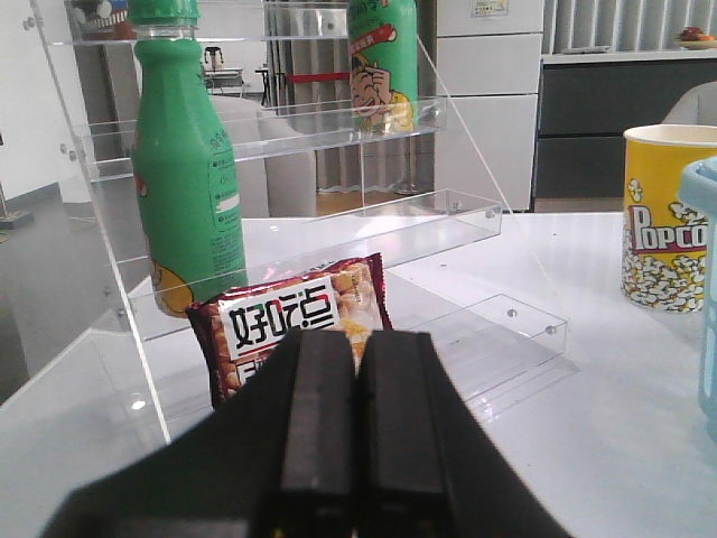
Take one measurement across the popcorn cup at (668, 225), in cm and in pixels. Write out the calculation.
Physical span: about 19.6 cm
Opposite edges: (667, 310), (670, 124)
Span in the image = sqrt((670 - 667)^2 + (310 - 124)^2) = 186 px
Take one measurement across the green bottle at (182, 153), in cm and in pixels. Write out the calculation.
Physical span: about 6.2 cm
Opposite edges: (133, 161), (232, 146)
Span in the image = sqrt((232 - 133)^2 + (161 - 146)^2) = 100 px
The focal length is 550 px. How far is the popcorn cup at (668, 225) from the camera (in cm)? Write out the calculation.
Depth = focal length * physical span / span in the image = 550 * 19.6 / 186 = 58.0 cm
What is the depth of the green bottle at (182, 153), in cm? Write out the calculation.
Depth = focal length * physical span / span in the image = 550 * 6.2 / 100 = 34.1 cm
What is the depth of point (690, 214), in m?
0.522
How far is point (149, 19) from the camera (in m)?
0.323
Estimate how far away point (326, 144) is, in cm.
48.1
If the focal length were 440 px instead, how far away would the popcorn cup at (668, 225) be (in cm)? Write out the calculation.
Depth = focal length * physical span / span in the image = 440 * 19.6 / 186 = 46.4 cm
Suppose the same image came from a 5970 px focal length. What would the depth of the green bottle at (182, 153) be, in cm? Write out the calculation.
Depth = focal length * physical span / span in the image = 5970 * 6.2 / 100 = 370.1 cm
